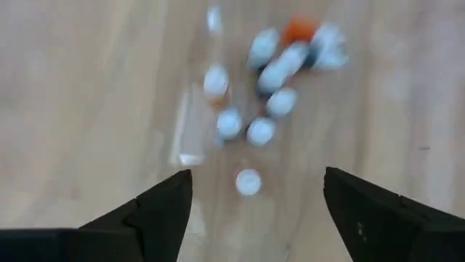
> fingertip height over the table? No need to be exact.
89 mm
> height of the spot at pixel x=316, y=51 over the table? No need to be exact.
17 mm
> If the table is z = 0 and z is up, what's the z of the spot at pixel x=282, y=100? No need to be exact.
40 mm
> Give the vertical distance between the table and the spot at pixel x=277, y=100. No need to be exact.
39 mm
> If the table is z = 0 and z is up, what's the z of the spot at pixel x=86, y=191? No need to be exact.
0 mm
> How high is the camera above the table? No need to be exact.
199 mm
